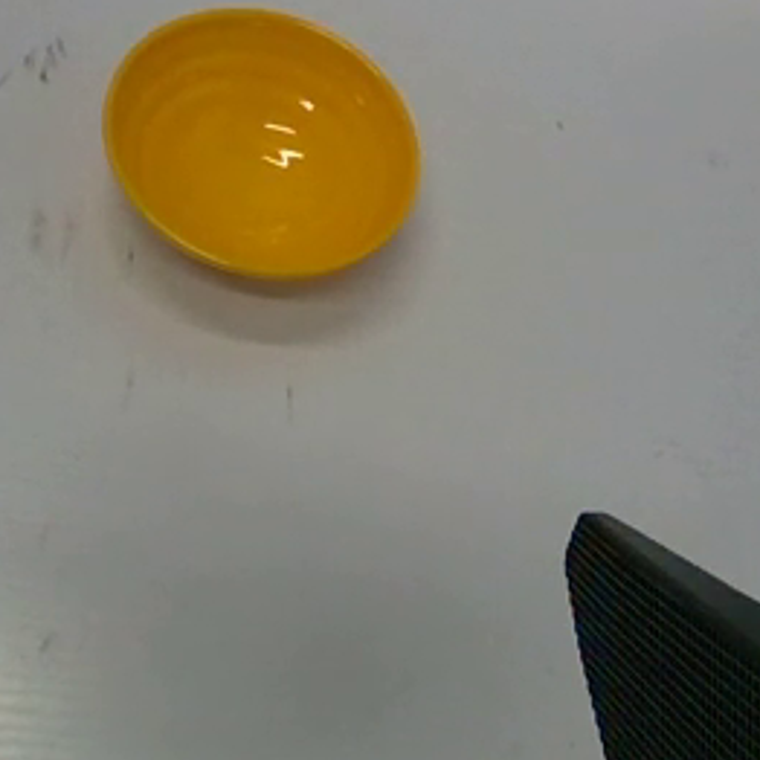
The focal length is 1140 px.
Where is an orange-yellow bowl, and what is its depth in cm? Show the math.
Location: (265, 146)
Edges: (119, 72), (405, 215)
Size in pixels = sqrt((405 - 119)^2 + (215 - 72)^2) = 320 px
True size: about 12.5 cm
Distance from the camera = focal length * true size / size in pixels = 1140 * 12.5 / 320 = 44.5 cm
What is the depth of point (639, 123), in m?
0.557
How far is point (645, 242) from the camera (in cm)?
52.8
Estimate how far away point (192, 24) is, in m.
0.459
